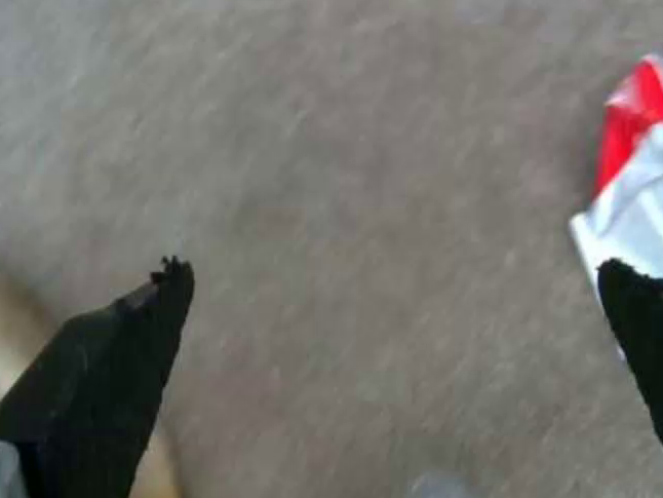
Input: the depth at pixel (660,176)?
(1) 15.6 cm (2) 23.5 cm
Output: (2) 23.5 cm
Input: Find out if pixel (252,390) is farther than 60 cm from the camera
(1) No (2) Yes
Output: (1) No
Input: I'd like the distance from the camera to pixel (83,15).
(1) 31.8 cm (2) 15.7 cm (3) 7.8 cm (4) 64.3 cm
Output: (1) 31.8 cm
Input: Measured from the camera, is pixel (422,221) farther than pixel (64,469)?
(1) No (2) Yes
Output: (2) Yes
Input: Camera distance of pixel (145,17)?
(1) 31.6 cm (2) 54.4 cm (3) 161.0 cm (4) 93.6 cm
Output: (1) 31.6 cm
